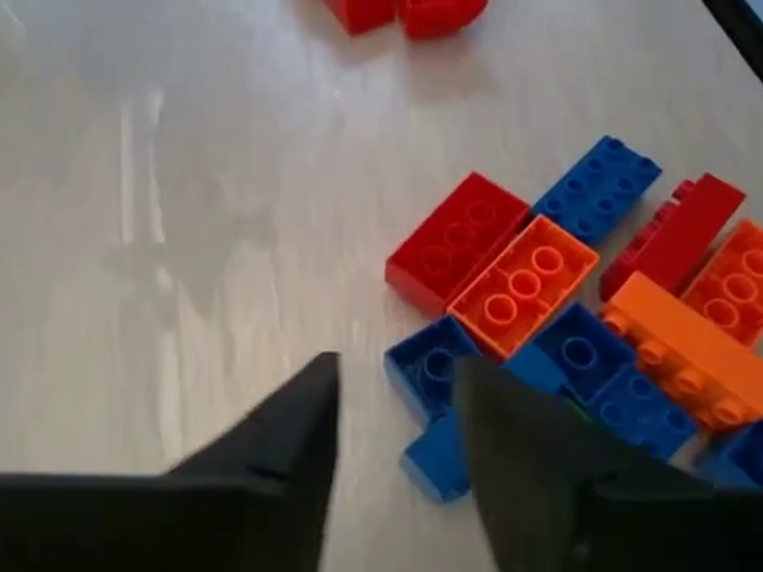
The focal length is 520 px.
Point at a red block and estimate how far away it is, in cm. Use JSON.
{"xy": [458, 239], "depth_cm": 22.8}
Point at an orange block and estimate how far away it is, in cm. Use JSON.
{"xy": [523, 286], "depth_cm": 21.5}
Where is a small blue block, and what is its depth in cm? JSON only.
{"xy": [436, 369], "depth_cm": 20.1}
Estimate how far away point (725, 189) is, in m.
0.222
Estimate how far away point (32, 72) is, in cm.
31.1
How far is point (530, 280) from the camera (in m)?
0.213
